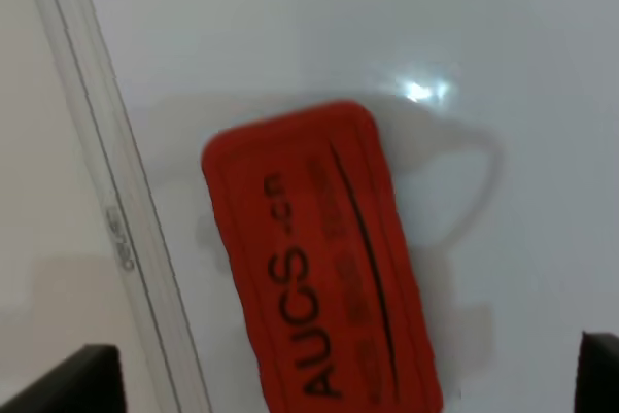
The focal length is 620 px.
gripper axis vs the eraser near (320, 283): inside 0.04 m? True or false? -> true
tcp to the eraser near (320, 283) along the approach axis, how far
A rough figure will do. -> 7 cm
